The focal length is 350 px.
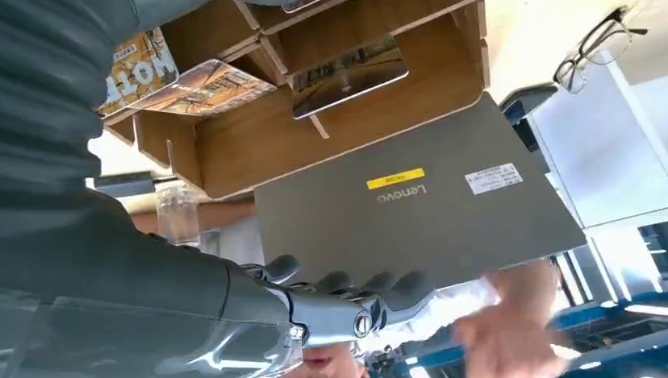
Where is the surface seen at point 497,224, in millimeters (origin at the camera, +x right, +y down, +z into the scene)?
(189, 41, 400)

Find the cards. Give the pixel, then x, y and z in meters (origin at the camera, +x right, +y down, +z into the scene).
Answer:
[351, 72], at (0.008, -0.055, 0.167)

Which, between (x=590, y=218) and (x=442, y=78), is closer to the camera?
(x=442, y=78)

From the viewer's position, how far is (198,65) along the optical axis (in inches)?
6.53

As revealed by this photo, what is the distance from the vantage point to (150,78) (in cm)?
16.7

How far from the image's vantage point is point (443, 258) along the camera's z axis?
1.267 ft

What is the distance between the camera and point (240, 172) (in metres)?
0.255

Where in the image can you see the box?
(318,133)

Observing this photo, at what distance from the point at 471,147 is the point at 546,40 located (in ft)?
0.518

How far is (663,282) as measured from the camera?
4728mm

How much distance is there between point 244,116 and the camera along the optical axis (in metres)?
0.251

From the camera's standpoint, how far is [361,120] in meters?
0.234

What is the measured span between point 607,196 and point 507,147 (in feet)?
0.764

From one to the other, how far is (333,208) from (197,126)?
8.23 inches

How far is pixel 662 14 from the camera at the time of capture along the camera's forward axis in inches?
17.64

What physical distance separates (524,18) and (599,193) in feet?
1.126

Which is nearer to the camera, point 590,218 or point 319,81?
point 319,81

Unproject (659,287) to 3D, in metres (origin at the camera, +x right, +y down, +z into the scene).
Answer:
(4.507, 1.364, 4.732)

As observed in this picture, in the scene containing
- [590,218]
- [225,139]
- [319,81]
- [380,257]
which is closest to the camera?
[319,81]
